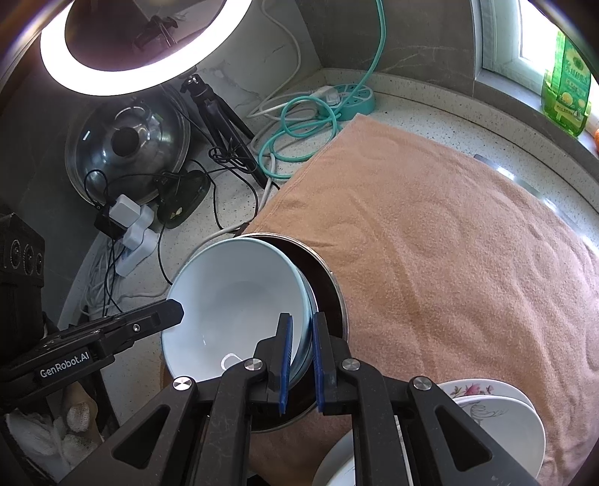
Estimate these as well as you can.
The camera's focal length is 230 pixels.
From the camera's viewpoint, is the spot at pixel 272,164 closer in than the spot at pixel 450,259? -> No
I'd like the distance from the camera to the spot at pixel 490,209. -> 182 mm
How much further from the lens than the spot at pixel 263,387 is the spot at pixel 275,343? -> 22 mm
